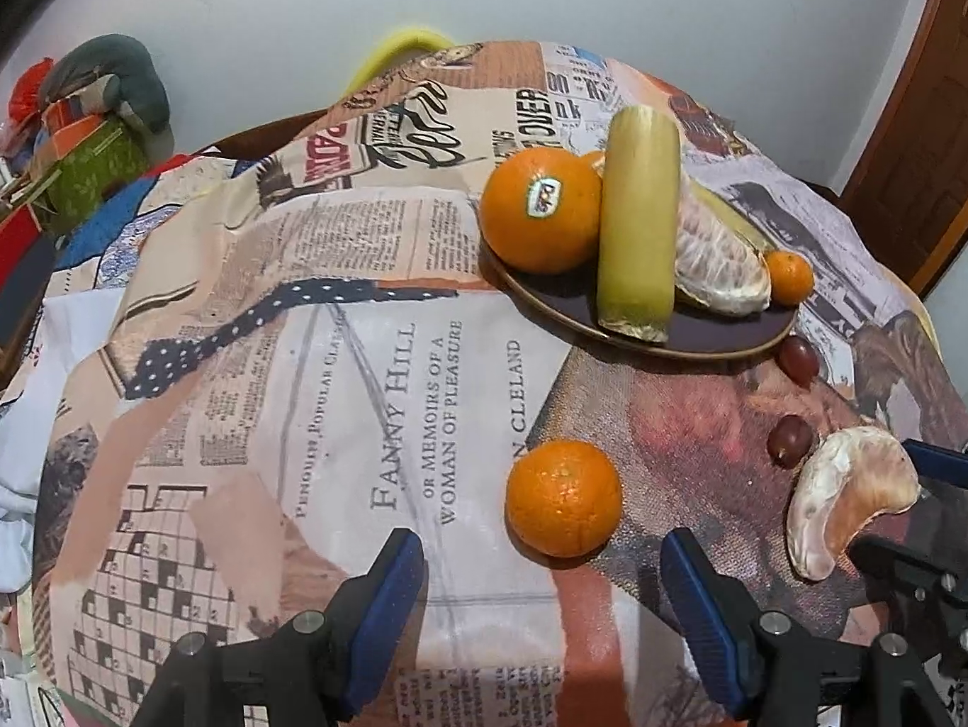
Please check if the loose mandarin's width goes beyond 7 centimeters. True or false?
false
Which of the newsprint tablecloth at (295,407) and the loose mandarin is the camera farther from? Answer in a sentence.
For the newsprint tablecloth versus the loose mandarin, the deeper object is the newsprint tablecloth.
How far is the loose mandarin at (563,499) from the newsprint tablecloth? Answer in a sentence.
Going straight from the loose mandarin to the newsprint tablecloth covers 10.8 centimeters.
